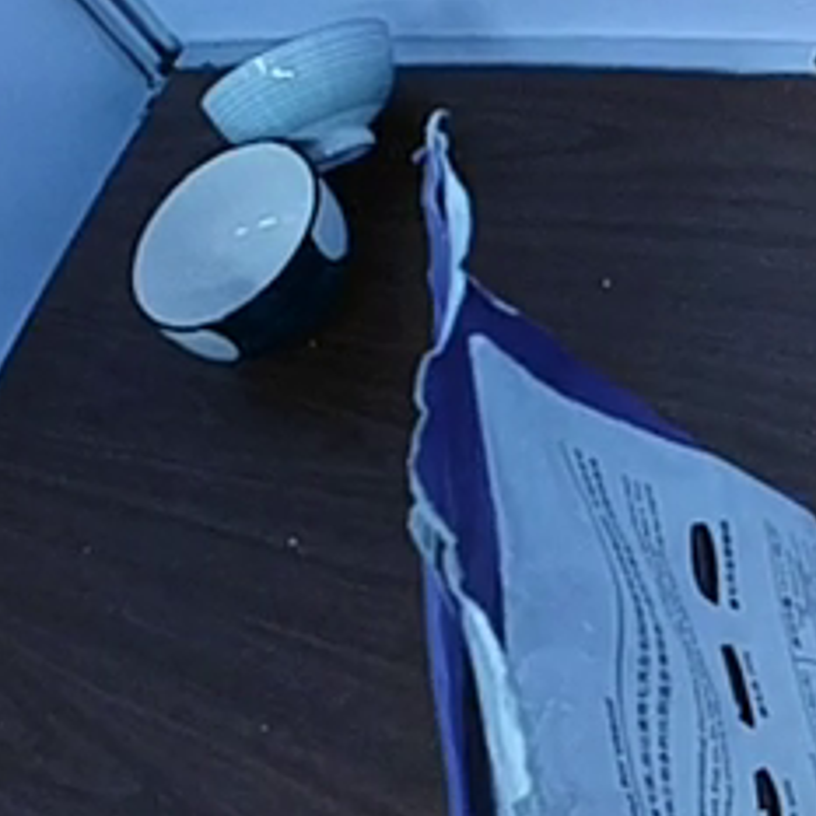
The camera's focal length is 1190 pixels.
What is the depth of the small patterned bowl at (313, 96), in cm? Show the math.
Real size ≈ 9.3 cm
Opposite edges: (223, 132), (389, 77)
Apparent size = √((389 - 223)² + (132 - 77)²) = 175 px
Distance = focal length × real size / apparent size = 1190 × 9.3 / 175 = 63.2 cm
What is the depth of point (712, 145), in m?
0.566
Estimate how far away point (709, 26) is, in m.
0.613
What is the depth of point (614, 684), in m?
0.197
